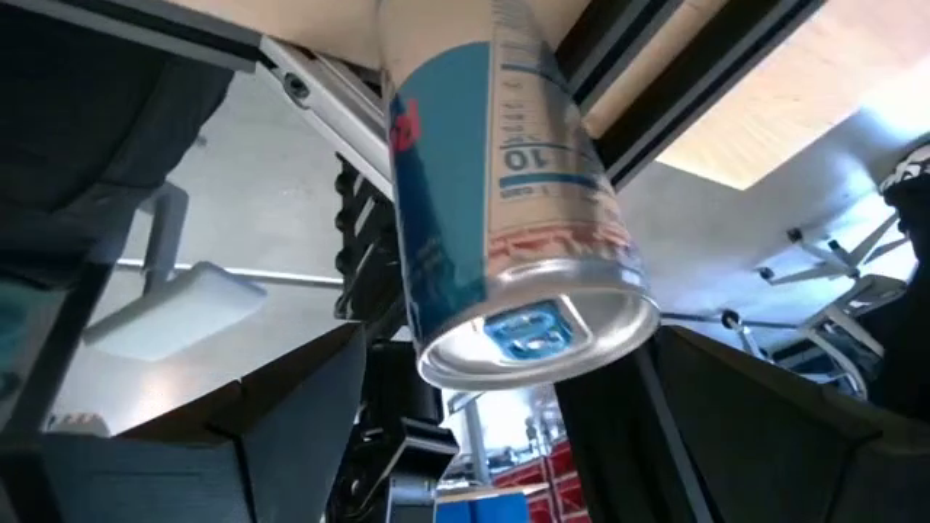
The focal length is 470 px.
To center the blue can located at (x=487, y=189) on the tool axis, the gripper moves 1 centimetre to the left and 3 centimetres up.
